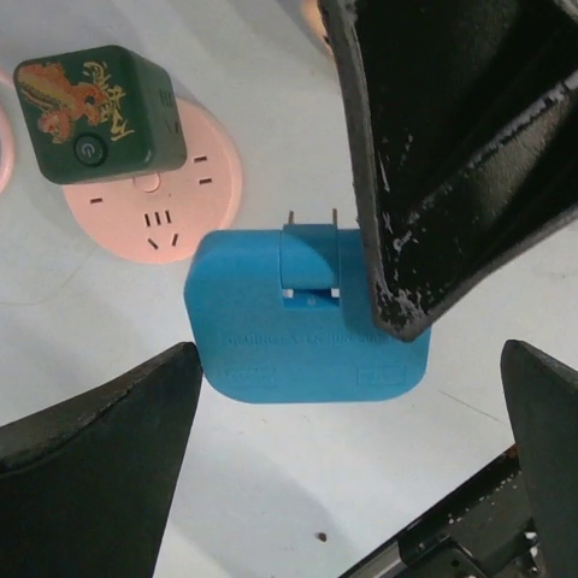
Picture a shutter sliding down over the image from the top. Which gets covered first: the socket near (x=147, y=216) or the dark green adapter?
Answer: the dark green adapter
Imagine wiping the image blank with a sideways stroke beginning at the right border. Does the socket vanish ahead of the centre point?
Answer: no
If this photo were rotated 180 degrees, which would then sit nearer the bottom edge, the dark green adapter or the socket?
Answer: the dark green adapter
